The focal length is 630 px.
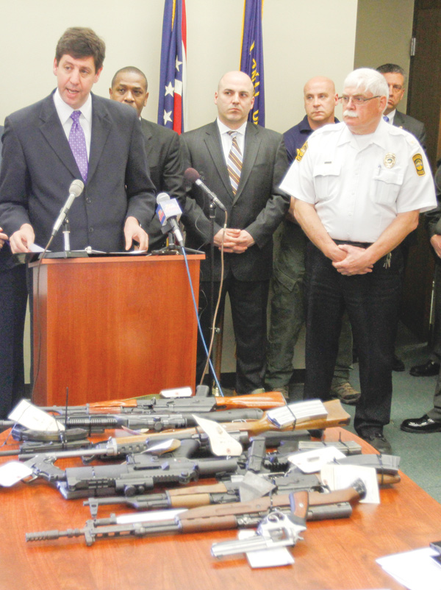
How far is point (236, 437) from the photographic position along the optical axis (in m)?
1.63

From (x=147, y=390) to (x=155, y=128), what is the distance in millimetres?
1827

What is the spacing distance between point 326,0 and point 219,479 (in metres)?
3.69

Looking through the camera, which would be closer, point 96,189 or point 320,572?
point 320,572

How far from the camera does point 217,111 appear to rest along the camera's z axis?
4.16 metres

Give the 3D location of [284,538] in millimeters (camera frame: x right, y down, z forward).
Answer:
(124, 472, 1227)

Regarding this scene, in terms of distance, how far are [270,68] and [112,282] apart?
8.47ft

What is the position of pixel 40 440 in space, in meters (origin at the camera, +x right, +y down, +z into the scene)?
(-0.46, 0.37, 1.62)

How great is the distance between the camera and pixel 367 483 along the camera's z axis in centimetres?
145

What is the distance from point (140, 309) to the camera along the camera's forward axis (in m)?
2.24

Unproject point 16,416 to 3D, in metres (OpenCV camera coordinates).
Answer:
(-0.53, 0.31, 1.64)

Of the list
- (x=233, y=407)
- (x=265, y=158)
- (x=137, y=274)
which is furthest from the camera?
(x=265, y=158)

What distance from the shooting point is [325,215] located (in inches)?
123

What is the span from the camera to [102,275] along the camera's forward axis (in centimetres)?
217

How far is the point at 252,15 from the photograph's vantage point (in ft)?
13.0

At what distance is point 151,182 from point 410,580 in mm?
2041

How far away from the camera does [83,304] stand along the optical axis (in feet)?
7.08

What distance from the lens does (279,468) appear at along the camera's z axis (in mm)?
1536

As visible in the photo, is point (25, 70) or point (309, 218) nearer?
point (309, 218)

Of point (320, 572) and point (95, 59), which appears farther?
point (95, 59)

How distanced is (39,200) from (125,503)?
1609 millimetres

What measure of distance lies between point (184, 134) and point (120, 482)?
8.80 feet

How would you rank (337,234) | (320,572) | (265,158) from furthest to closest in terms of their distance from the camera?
(265,158)
(337,234)
(320,572)
